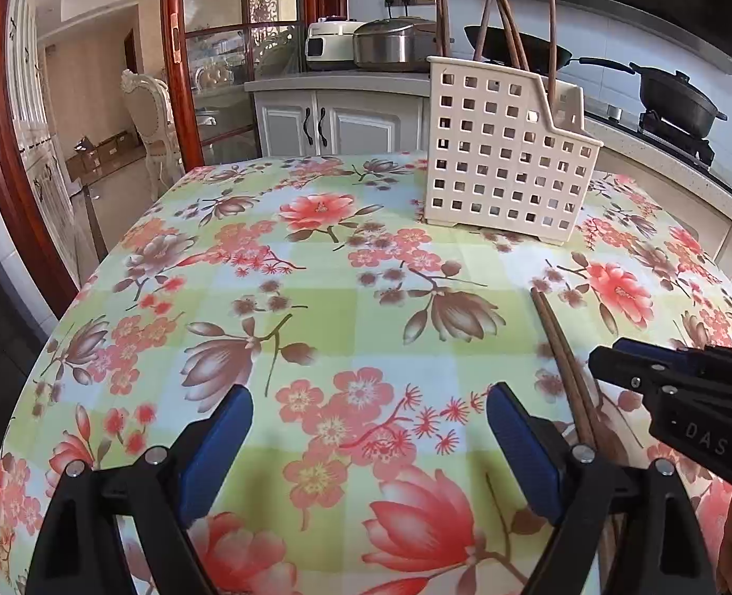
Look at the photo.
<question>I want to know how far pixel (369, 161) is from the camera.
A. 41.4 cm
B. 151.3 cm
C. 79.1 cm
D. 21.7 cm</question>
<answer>A. 41.4 cm</answer>
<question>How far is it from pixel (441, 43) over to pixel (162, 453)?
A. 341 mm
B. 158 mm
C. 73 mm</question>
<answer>A. 341 mm</answer>
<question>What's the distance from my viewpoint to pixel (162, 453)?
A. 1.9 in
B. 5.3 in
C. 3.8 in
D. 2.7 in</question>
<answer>D. 2.7 in</answer>
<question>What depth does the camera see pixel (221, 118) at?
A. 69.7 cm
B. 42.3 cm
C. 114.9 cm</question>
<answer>C. 114.9 cm</answer>
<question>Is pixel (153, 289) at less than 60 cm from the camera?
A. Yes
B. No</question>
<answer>A. Yes</answer>
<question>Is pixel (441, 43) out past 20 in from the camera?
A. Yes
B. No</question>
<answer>B. No</answer>
